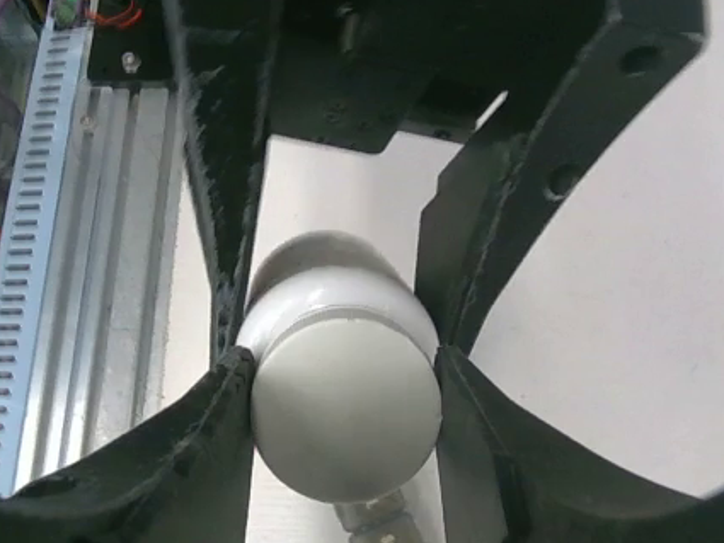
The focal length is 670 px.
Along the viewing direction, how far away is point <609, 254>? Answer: About 0.436 m
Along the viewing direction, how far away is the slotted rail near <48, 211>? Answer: About 0.466 m
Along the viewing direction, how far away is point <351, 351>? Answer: About 0.128 m
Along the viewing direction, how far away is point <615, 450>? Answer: About 0.397 m
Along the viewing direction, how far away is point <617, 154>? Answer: About 0.458 m
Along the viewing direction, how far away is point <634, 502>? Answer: About 0.065 m
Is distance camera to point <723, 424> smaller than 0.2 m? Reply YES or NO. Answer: NO
